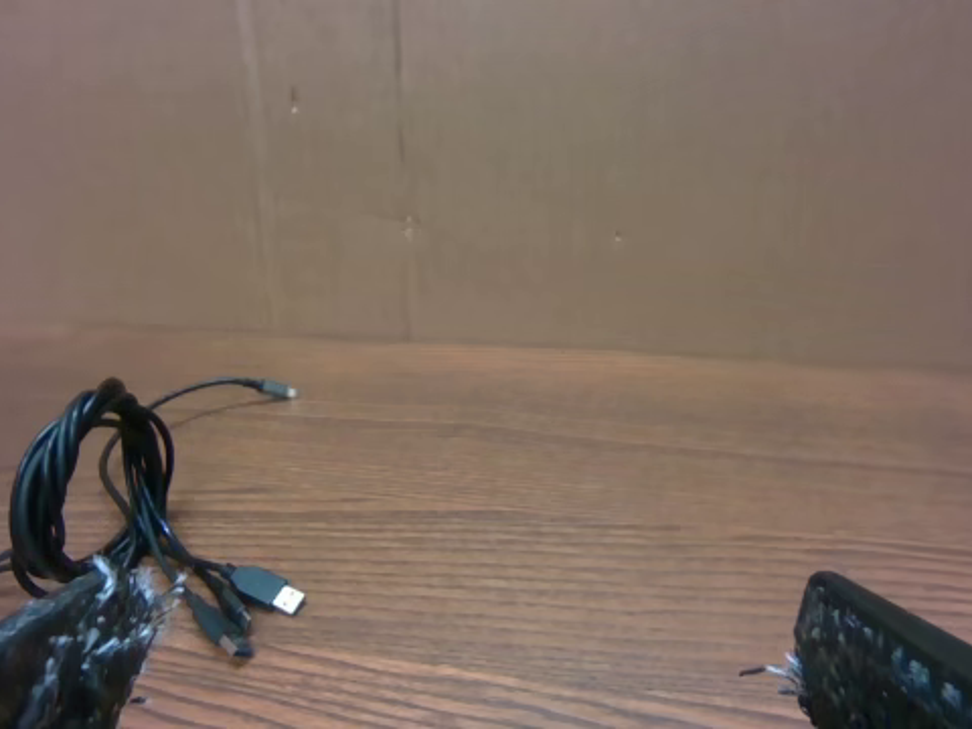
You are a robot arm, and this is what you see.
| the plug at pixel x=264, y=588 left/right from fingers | 0.114 metres left. |
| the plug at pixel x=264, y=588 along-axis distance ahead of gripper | 0.189 metres. |
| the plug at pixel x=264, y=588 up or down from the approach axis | Down. |
